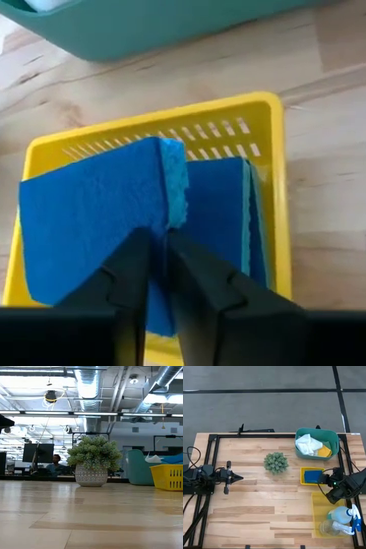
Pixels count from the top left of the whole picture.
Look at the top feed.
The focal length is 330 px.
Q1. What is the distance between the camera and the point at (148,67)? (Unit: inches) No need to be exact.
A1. 10 in

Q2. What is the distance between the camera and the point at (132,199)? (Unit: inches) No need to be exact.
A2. 4 in

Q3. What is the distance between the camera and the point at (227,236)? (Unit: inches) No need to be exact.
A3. 6 in

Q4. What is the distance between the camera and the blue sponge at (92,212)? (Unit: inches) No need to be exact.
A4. 5 in

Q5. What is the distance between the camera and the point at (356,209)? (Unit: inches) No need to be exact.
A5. 7 in

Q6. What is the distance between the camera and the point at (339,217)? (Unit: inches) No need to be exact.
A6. 7 in

